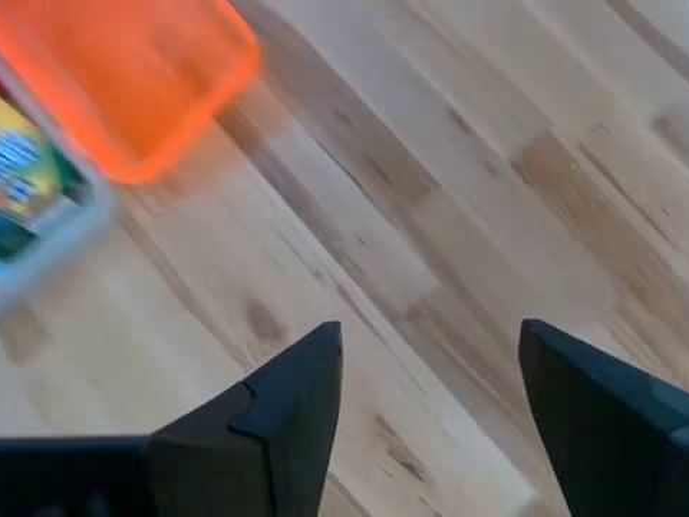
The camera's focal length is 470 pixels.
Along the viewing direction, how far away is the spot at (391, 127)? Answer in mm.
317 millimeters.
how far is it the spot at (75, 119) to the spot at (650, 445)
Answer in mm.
372 millimeters.
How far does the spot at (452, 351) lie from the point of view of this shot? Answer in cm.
30.0 centimeters.
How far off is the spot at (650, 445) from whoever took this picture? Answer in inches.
2.2 inches.
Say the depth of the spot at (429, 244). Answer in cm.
30.8 centimeters.
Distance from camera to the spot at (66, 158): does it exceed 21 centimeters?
Yes.
